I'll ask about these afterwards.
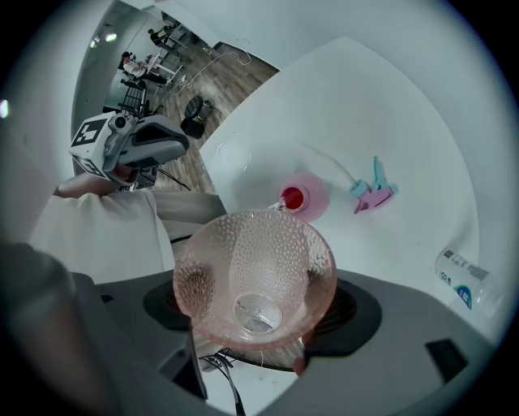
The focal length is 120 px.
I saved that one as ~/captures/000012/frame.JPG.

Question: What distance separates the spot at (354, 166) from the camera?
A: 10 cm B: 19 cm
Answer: B

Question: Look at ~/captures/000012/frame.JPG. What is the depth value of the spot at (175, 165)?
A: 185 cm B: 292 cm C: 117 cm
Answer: A

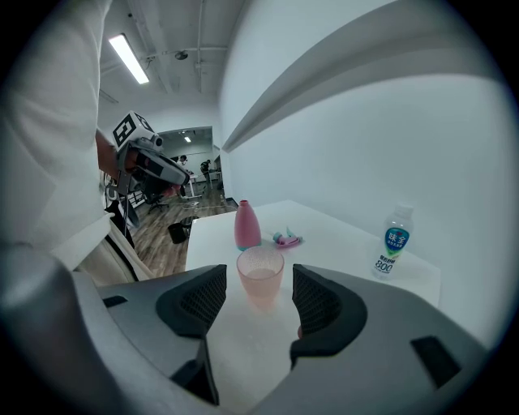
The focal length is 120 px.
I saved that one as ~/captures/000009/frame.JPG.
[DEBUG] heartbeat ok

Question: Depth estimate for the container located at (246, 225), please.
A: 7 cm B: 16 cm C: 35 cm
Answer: C

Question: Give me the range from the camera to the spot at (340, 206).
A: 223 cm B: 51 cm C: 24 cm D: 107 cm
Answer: B

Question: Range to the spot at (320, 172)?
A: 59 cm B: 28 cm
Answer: A

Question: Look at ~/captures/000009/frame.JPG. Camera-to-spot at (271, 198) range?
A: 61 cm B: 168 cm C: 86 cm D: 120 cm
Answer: D

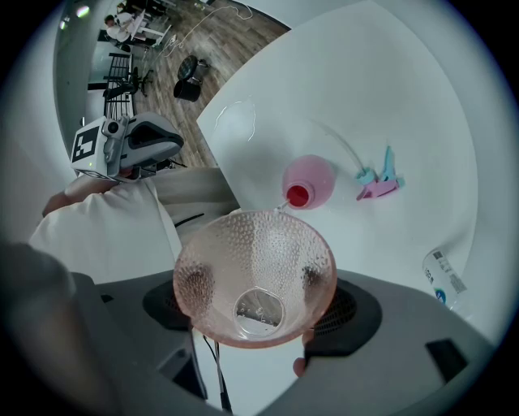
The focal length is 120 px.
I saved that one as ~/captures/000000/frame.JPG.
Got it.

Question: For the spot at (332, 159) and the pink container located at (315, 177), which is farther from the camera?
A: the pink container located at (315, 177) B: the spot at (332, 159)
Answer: B

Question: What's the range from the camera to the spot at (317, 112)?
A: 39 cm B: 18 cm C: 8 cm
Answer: B

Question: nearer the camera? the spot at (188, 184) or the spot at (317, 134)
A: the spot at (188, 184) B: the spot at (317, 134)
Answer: B

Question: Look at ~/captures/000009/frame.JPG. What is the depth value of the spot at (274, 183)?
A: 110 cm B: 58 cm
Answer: A

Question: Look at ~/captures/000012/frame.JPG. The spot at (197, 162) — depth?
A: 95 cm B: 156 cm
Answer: B

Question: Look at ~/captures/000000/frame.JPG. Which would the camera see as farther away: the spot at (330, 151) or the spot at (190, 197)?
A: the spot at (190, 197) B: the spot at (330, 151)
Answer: A

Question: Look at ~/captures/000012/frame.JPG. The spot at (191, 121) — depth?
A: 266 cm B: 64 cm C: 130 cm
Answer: C

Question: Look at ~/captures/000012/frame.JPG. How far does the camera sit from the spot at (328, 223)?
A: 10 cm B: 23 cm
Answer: B

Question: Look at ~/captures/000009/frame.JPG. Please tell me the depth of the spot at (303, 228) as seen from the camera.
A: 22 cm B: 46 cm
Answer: B

